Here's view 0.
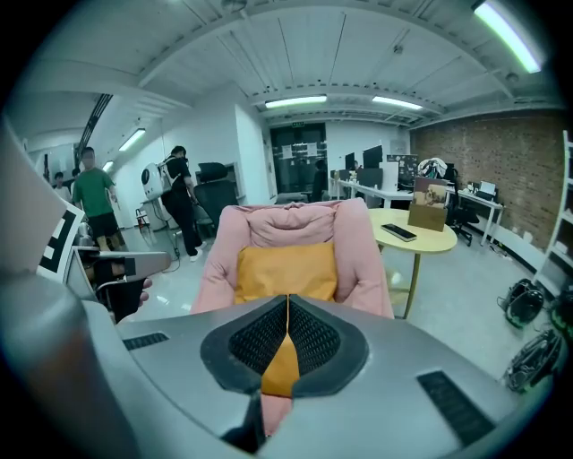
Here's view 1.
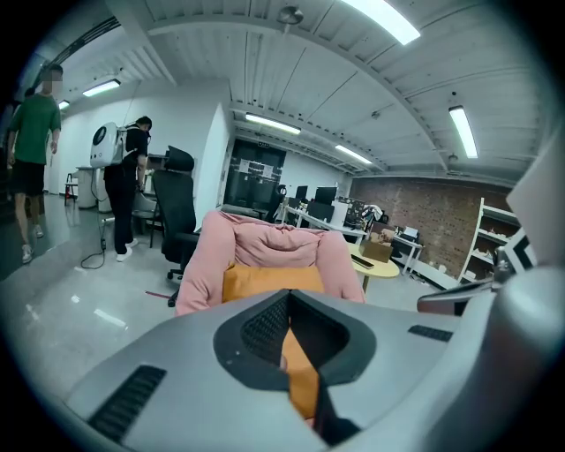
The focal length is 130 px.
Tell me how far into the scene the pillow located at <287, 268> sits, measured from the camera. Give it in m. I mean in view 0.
0.44
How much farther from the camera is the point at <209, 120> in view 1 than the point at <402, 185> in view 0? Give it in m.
0.41
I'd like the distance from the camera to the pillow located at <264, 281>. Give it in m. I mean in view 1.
0.40
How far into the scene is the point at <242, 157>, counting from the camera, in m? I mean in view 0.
2.15
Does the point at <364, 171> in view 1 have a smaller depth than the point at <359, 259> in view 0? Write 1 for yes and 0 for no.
0
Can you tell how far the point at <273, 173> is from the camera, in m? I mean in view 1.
4.32
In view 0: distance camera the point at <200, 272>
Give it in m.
1.46
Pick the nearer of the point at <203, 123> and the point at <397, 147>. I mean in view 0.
point at <203, 123>
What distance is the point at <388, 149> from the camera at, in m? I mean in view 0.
3.47
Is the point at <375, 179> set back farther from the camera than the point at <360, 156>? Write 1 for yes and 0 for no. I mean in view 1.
1
